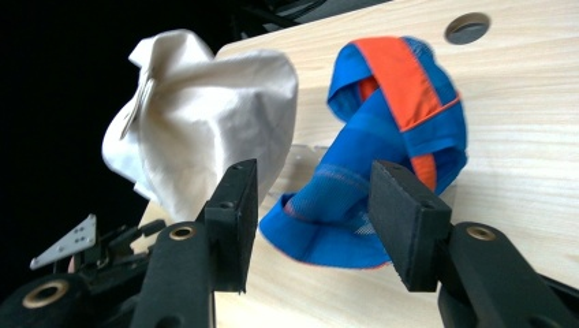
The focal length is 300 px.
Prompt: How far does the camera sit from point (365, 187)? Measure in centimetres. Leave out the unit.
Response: 18.4

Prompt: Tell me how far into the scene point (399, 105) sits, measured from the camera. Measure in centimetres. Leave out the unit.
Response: 18.1

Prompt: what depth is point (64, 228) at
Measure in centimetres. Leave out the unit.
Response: 110.6

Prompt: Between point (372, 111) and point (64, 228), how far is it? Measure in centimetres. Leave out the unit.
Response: 131.1

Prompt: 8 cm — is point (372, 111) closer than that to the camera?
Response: No

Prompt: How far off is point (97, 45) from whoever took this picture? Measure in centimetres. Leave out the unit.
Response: 111.6

